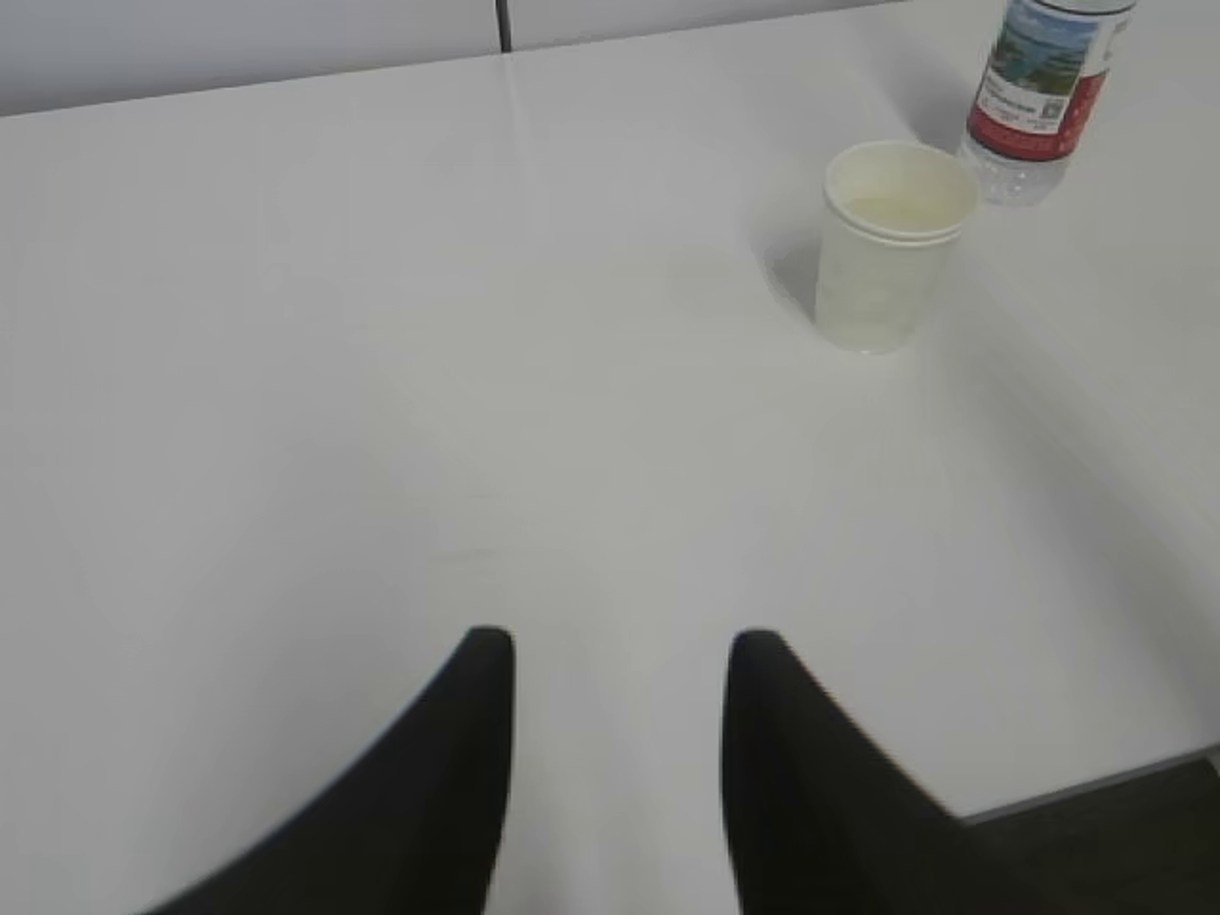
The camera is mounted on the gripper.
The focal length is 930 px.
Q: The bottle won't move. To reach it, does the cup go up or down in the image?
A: Up.
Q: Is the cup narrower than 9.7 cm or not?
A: Yes.
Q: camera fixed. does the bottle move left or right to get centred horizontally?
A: Left.
